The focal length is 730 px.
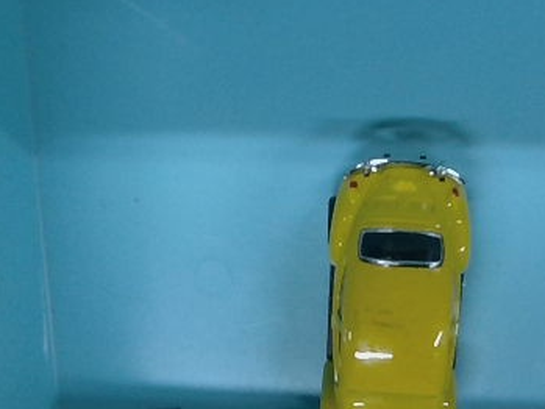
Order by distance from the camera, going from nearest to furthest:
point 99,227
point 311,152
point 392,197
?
point 392,197 → point 311,152 → point 99,227

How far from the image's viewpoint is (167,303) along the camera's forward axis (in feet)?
0.890

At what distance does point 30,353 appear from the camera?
0.273 meters

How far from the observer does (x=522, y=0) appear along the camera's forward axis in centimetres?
21.4

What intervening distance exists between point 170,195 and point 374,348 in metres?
0.087

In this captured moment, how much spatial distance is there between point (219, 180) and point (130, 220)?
0.119 feet

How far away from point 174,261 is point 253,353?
0.147 feet

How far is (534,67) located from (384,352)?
0.100m

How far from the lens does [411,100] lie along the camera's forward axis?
0.230 m

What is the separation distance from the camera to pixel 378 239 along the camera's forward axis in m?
0.218

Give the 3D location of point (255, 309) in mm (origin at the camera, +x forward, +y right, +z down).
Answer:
(266, -6, 38)

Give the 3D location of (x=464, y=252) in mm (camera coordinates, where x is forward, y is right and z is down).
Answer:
(220, 59, 15)

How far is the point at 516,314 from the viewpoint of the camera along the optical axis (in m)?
0.250

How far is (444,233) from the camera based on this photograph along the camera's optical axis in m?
0.216

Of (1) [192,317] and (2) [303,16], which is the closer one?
(2) [303,16]

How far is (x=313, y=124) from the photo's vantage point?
23.8cm

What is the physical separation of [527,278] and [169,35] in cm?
14.5

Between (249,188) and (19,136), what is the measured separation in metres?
0.078

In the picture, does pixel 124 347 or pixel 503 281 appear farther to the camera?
pixel 124 347

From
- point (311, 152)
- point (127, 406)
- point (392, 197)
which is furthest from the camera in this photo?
point (127, 406)

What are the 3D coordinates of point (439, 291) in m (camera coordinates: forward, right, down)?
(0.218, 0.050, 0.026)

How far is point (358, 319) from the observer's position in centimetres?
22.4

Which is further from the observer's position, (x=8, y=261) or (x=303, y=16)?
(x=8, y=261)
